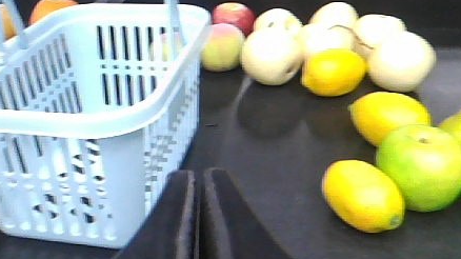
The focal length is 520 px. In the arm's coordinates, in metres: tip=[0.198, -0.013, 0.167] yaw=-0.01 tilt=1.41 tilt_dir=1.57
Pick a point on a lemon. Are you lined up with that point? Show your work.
Lemon: pixel (359, 192)
Where the gripper would land, going straight down: below the picture
Gap right in the picture ~ 0.147 m
Gap up in the picture ~ 0.262 m
Picture right, in the arm's axes = (cos(yaw), sin(yaw)) = (cos(-0.01), sin(-0.01)) = (1.000, -0.010)
Picture up, in the arm's axes = (-sin(yaw), cos(yaw)) = (0.010, 1.000)
Move = gap right * picture right + gap up * picture up = 0.147 * (1.000, -0.010) + 0.262 * (0.010, 1.000) = (0.150, 0.261) m
New position = tip + move = (0.198, -0.013) + (0.150, 0.261) = (0.348, 0.248) m
Length of the move = sqrt(0.150**2 + 0.261**2) = 0.301 m
Lined up (within 0.02 m)? 0.301 >= 0.02, so no
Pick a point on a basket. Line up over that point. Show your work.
Basket: pixel (87, 181)
Where the gripper would land, going straight down: below the picture
Gap right in the picture ~ -0.087 m
Gap up in the picture ~ 0.243 m
Picture right, in the arm's axes = (cos(yaw), sin(yaw)) = (cos(-0.01), sin(-0.01)) = (1.000, -0.010)
Picture up, in the arm's axes = (-sin(yaw), cos(yaw)) = (0.010, 1.000)
Move = gap right * picture right + gap up * picture up = -0.087 * (1.000, -0.010) + 0.243 * (0.010, 1.000) = (-0.085, 0.244) m
New position = tip + move = (0.198, -0.013) + (-0.085, 0.244) = (0.113, 0.231) m
Length of the move = sqrt((-0.085)**2 + 0.244**2) = 0.258 m
Already lined up (within 0.02 m)? 0.258 >= 0.02, so no
